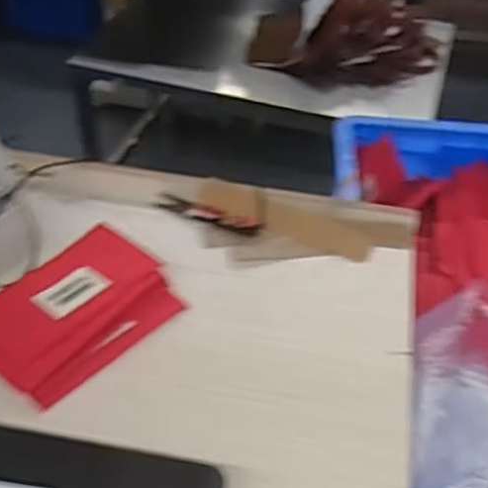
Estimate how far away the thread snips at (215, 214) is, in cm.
61.5
